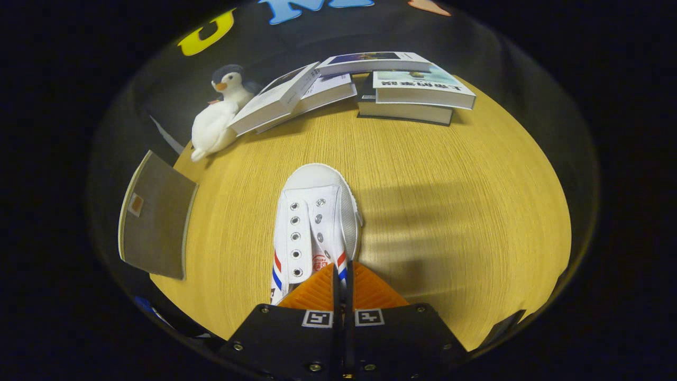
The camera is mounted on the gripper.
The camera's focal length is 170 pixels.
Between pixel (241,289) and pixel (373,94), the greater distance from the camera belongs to pixel (373,94).
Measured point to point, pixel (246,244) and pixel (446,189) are 27.3cm apart.
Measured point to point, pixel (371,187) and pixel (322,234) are 9.3cm apart.
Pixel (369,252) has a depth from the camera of 16.9cm.
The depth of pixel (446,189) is 17.9cm.
